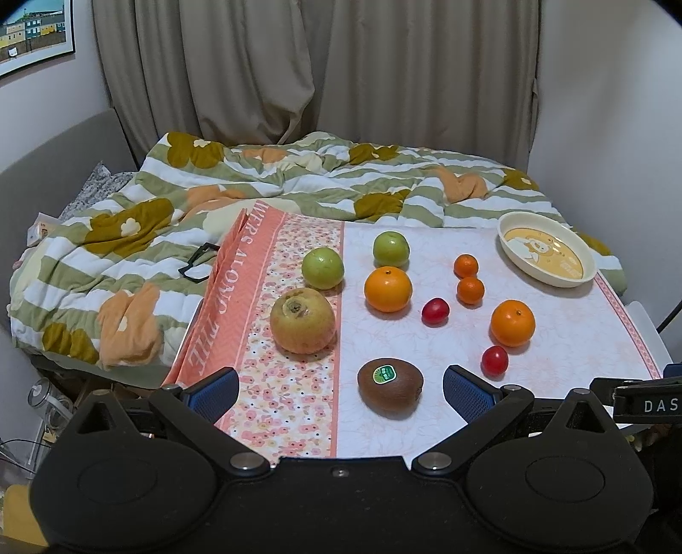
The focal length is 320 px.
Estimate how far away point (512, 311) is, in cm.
33.4
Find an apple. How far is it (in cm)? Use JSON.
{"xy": [301, 316], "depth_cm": 31.7}
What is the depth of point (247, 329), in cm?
37.5
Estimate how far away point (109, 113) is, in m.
1.086
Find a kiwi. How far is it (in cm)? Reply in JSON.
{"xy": [389, 383], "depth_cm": 27.9}
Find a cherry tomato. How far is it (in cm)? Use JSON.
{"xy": [493, 360], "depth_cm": 31.0}
